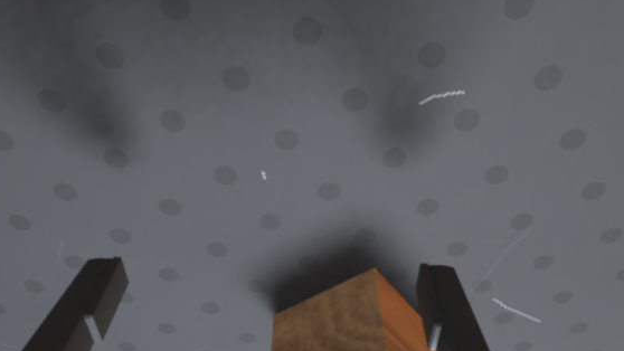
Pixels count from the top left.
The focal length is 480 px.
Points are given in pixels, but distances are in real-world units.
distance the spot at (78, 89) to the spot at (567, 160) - 4.6 in
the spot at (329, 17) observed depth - 3.8 in
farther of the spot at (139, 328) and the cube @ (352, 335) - the spot at (139, 328)
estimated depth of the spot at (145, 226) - 5.2 in
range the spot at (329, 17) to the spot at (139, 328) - 4.8 in
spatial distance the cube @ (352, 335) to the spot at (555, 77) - 3.2 in
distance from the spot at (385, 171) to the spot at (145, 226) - 2.7 in
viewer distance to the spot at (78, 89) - 4.2 in
